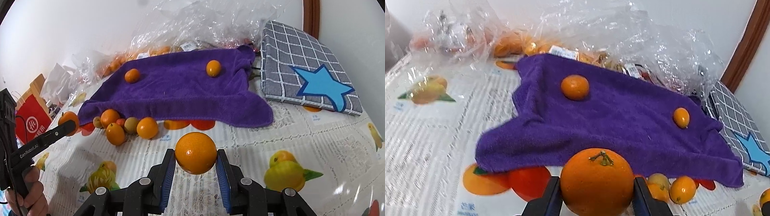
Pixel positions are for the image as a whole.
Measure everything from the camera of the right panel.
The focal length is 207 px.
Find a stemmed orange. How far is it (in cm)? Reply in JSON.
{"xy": [596, 185], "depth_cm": 10.0}
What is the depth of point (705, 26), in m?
0.544
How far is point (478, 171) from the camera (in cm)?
15.9
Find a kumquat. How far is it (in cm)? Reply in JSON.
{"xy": [681, 117], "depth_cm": 36.2}
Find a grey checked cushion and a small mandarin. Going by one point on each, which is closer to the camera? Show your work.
Grey checked cushion: at (741, 131), depth ~ 44.7 cm
Small mandarin: at (575, 87), depth ~ 29.3 cm
Comparison: 29.3 < 44.7
Closer: small mandarin
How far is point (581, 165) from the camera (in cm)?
10.5
